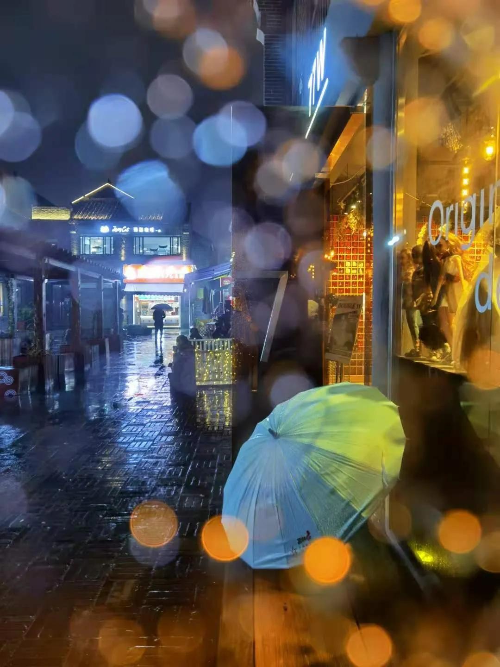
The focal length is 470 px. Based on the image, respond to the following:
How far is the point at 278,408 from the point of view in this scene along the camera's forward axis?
2.90 m

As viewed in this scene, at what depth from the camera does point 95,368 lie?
562 inches

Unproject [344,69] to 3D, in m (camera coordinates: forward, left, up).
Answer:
(3.76, -0.76, 2.10)

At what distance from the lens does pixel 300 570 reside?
3369 millimetres

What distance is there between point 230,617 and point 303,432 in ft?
4.87

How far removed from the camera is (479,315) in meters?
2.51

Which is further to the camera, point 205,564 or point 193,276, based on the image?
point 193,276

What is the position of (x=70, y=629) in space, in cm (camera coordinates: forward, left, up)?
(288, 109, -181)

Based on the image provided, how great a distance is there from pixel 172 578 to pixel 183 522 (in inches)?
33.9

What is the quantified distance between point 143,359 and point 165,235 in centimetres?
2612

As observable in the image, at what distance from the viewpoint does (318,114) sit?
453 centimetres

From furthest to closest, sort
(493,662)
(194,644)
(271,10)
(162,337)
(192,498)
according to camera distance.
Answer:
(162,337) > (271,10) > (192,498) > (194,644) > (493,662)

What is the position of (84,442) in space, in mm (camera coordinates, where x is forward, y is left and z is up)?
(6688, 2354, -1547)

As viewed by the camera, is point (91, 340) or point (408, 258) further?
point (91, 340)

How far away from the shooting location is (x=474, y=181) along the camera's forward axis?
8.43 ft

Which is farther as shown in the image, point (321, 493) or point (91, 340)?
point (91, 340)

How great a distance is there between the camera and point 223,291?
2497 centimetres

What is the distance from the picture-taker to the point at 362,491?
2324 millimetres

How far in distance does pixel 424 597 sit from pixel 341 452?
1.44 metres

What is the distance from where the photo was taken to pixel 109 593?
3.23 metres

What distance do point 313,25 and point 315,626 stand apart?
23.7 ft

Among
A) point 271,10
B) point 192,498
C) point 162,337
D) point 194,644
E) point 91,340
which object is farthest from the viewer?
point 162,337

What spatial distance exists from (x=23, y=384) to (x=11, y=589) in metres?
7.50
